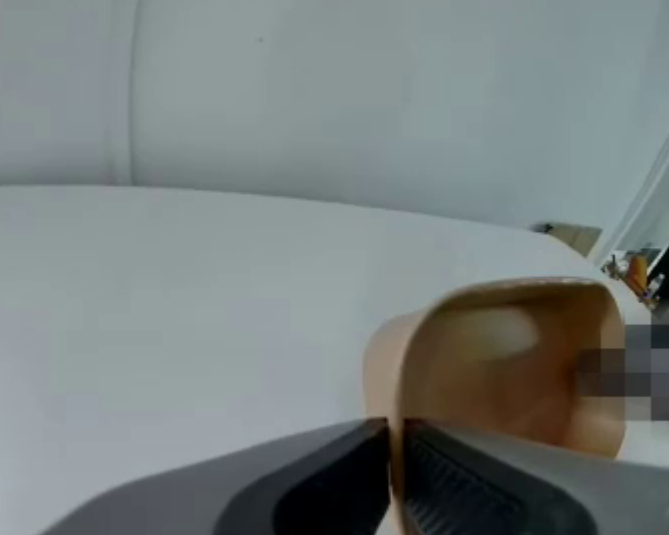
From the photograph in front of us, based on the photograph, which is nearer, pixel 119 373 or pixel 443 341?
pixel 443 341

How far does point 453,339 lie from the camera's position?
14.1 centimetres

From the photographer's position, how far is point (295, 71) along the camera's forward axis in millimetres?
391

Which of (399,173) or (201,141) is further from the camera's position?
(399,173)

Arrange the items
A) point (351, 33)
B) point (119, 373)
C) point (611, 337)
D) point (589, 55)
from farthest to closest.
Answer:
1. point (589, 55)
2. point (351, 33)
3. point (119, 373)
4. point (611, 337)

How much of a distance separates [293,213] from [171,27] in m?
0.294

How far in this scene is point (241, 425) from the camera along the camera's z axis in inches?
7.35

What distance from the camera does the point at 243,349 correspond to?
0.234m

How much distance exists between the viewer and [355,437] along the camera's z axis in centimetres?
8.9

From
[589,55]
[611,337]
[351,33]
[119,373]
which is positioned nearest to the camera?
[611,337]

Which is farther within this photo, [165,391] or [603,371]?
[165,391]

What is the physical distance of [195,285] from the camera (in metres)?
0.275

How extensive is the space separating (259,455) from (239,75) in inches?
17.55

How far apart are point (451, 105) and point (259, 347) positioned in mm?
520

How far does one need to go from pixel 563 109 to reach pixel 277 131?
0.690m

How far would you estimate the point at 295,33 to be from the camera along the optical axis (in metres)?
0.358

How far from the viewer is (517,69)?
1.547 ft

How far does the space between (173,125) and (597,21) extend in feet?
2.985

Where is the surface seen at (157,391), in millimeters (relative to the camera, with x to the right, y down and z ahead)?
(-124, 84, 190)

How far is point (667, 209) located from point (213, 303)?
11.287 ft

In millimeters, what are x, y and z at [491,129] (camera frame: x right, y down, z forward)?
(323, -298, 547)

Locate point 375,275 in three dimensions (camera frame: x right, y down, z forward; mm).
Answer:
(47, 9, 344)

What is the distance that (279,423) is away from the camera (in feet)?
0.633
